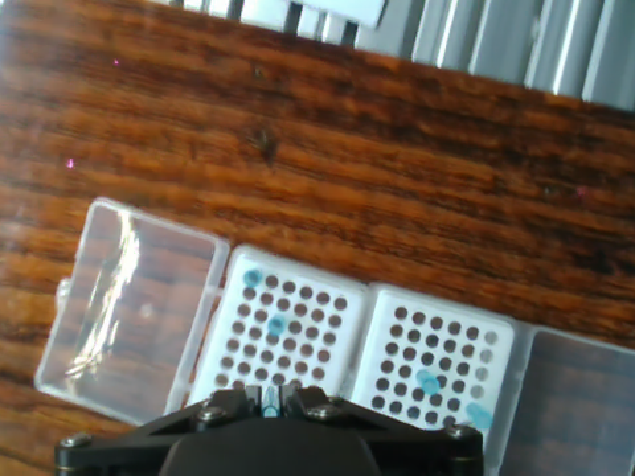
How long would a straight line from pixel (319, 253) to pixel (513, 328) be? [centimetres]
13.0 cm
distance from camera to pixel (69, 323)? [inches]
15.4 in, roughly.
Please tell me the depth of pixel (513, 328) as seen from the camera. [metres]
Somewhere near 0.353 m.
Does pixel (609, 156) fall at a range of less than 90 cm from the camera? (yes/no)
Yes
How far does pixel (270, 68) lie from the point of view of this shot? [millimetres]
Its depth is about 405 mm.
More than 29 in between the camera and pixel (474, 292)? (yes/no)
No
